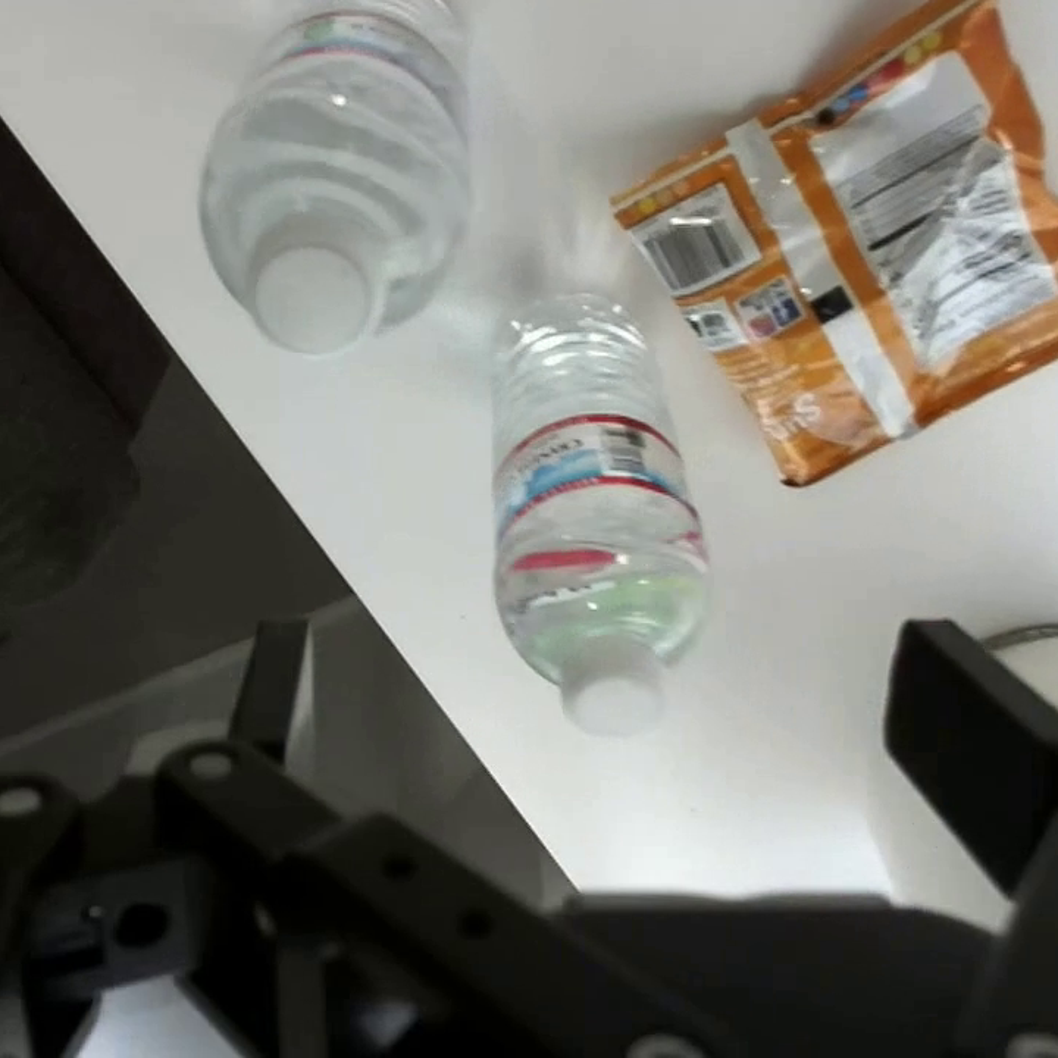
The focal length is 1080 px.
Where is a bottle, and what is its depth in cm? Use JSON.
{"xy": [334, 181], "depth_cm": 21.1}
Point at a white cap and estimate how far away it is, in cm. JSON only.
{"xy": [614, 670], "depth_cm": 27.5}
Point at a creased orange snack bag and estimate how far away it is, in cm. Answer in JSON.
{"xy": [870, 252], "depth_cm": 37.3}
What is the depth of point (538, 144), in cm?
38.6
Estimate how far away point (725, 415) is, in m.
0.454
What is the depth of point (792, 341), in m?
0.385
